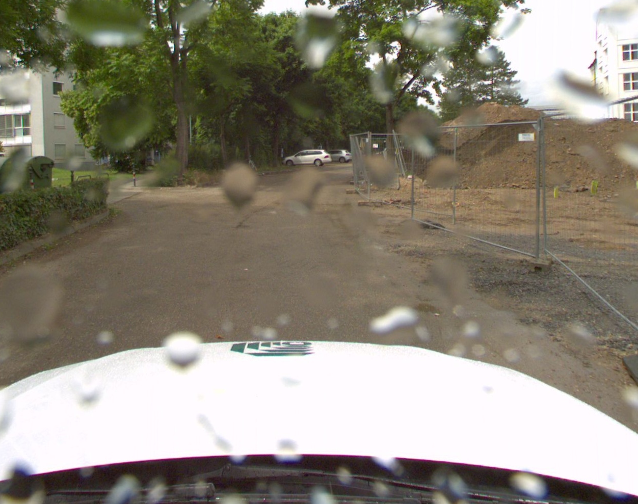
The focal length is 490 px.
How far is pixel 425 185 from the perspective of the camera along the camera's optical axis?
751 inches

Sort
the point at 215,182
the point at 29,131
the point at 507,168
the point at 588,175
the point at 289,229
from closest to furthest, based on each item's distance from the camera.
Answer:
the point at 289,229, the point at 588,175, the point at 507,168, the point at 215,182, the point at 29,131

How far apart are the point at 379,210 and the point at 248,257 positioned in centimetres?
600

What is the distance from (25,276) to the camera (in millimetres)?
5984

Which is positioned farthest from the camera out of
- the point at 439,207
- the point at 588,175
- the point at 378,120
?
the point at 378,120

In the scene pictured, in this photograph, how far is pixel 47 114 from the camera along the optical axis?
4366 centimetres

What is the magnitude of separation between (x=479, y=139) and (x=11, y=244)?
18864 mm

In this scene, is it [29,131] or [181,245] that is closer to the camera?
[181,245]

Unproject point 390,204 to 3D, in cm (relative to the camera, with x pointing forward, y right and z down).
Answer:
(1366, 188, -130)

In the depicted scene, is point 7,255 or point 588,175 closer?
point 7,255

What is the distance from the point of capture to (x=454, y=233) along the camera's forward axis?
960 cm

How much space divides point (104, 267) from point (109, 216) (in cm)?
538

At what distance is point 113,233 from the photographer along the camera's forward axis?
9202mm

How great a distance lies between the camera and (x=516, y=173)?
17.4 m

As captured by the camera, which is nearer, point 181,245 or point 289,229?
point 181,245

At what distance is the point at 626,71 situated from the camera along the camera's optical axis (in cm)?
6794

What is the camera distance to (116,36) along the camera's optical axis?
908 cm

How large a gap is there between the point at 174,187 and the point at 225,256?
13033mm

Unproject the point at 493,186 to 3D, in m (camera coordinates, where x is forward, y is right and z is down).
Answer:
(17.33, 5.82, -2.26)

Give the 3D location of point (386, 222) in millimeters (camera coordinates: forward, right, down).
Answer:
(10771, 1376, -639)

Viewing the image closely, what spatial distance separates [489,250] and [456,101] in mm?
75630

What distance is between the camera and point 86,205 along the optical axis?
403 inches

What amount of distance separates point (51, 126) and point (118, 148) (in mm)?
17341
